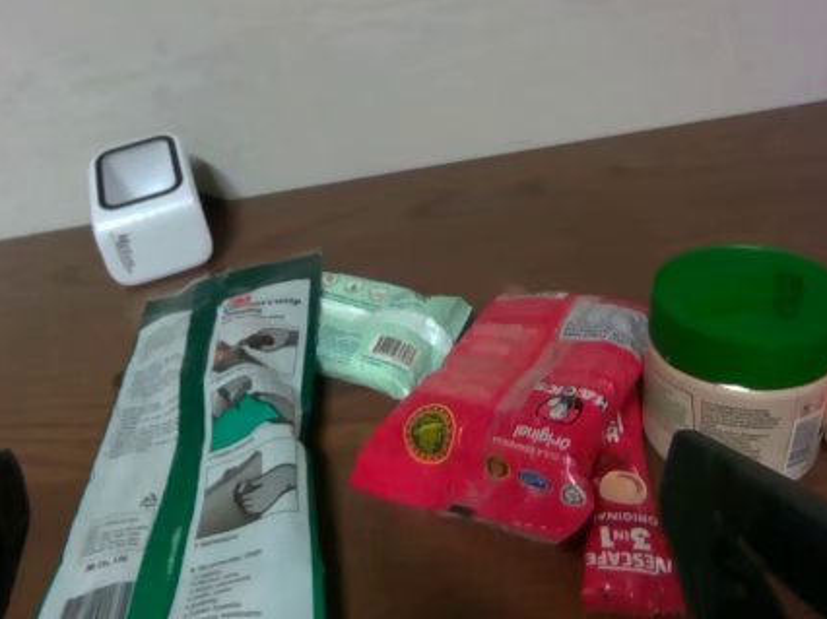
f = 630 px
tip-to-packet at <193, 530> offset: Left: 63 mm; down: 152 mm; forward: 134 mm.
end effector approach offset of the red sachet at <482, 451>: 141 mm.
the red sachet at <482, 451> lateral position vs fingertips: Right: 63 mm.
